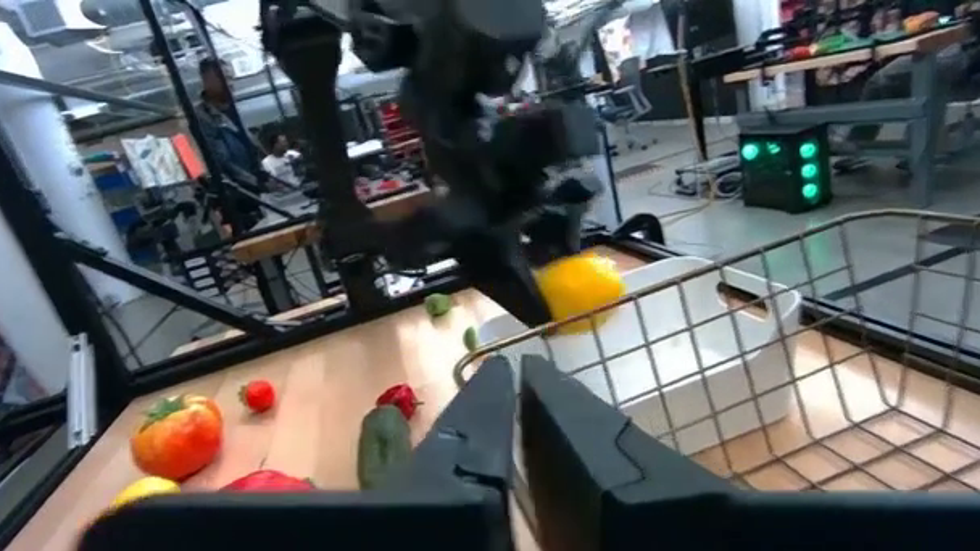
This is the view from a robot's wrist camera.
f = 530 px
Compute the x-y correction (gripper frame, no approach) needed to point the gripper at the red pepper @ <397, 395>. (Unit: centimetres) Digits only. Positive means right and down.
-7, 20
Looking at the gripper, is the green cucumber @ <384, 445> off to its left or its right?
left
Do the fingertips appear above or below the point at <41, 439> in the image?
above
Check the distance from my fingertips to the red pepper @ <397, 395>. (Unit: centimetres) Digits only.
38
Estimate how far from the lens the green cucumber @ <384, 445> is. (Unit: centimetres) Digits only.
39
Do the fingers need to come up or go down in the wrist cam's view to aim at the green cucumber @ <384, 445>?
down
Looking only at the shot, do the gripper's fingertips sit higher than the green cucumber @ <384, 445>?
yes
